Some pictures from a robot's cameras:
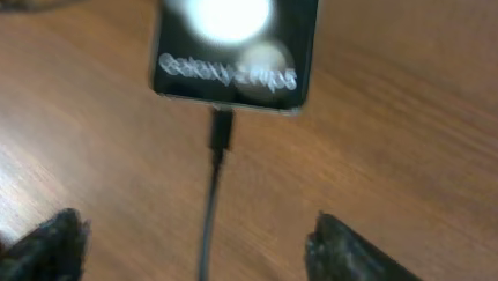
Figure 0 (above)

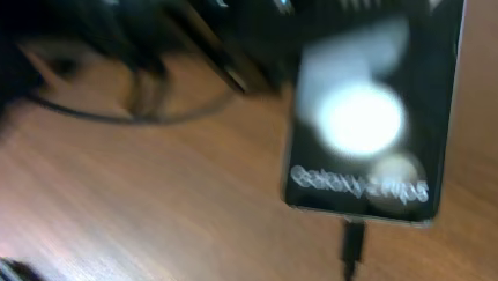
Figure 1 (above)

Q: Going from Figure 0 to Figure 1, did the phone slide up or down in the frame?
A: down
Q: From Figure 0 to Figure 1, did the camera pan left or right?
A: left
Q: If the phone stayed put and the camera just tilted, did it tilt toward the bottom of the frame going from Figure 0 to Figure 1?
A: no
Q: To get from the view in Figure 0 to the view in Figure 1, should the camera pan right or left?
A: left
